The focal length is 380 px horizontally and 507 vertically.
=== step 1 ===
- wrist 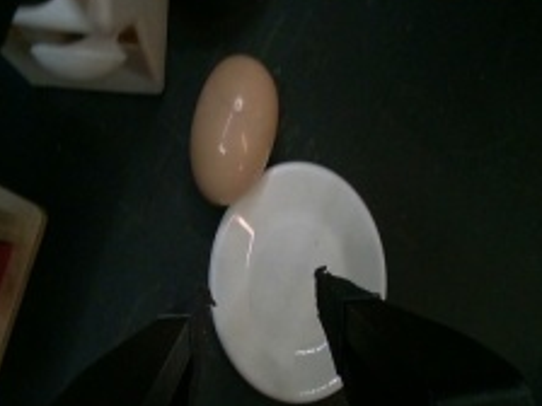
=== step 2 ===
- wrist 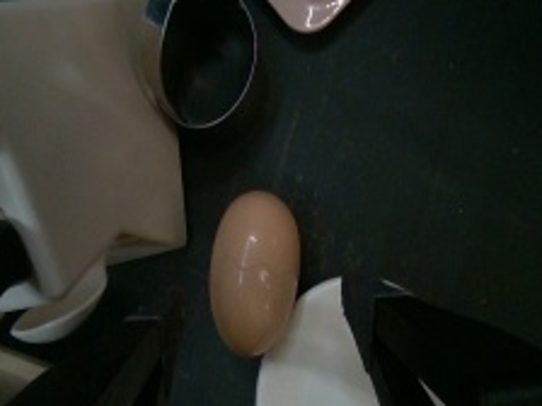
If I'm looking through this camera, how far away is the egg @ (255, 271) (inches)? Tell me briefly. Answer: Maybe 7.2 in.
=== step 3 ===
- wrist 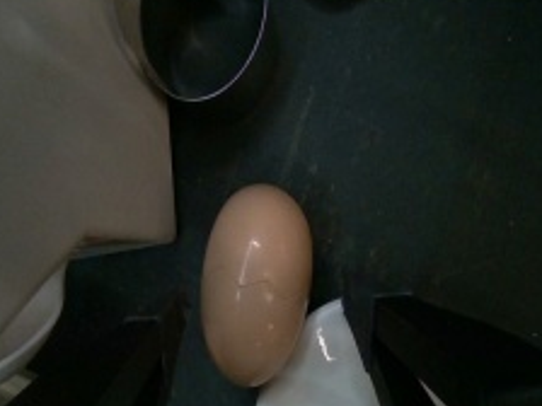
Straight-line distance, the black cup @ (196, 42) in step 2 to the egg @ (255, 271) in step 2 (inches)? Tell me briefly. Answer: Roughly 5.3 in in a straight line.
